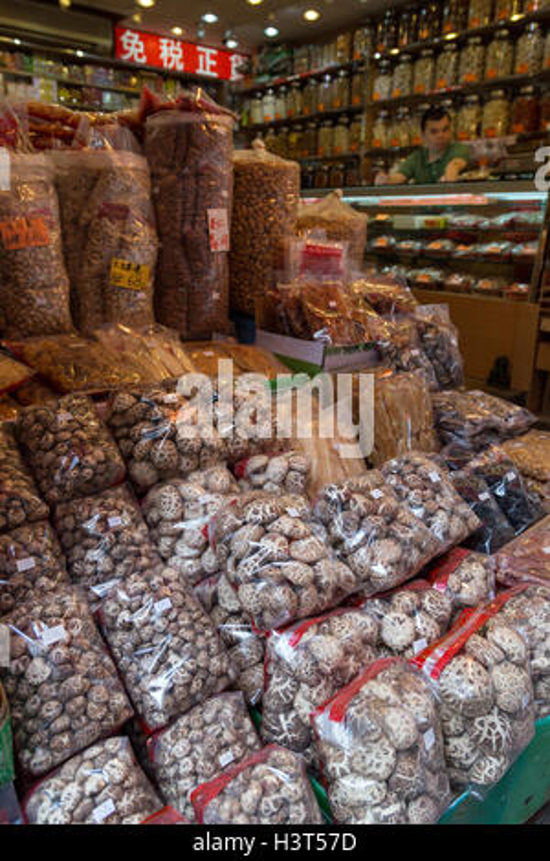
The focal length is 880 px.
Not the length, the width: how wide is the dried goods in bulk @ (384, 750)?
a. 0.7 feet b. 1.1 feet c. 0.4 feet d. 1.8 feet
a
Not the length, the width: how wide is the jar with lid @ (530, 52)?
0.5 feet
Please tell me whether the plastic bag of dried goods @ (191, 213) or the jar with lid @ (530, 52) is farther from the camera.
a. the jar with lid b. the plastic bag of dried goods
a
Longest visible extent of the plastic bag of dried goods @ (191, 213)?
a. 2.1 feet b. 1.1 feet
a
